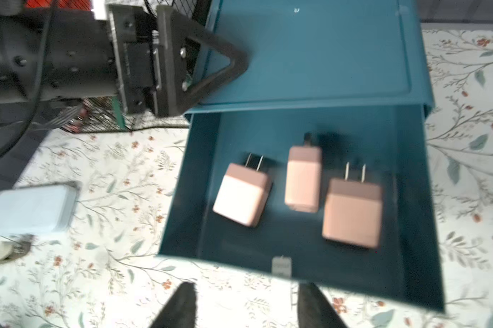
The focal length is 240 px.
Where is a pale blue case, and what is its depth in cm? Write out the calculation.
Location: (32, 209)
Endpoints: (28, 187), (33, 235)
Apparent span = sqrt((33 - 28)^2 + (235 - 187)^2) = 48 px
Actual span ≈ 10.5 cm
Depth = focal length * actual span / apparent span = 240 * 10.5 / 48 = 52.5 cm
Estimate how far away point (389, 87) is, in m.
0.172
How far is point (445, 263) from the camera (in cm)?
29.8
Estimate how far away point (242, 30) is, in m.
0.237
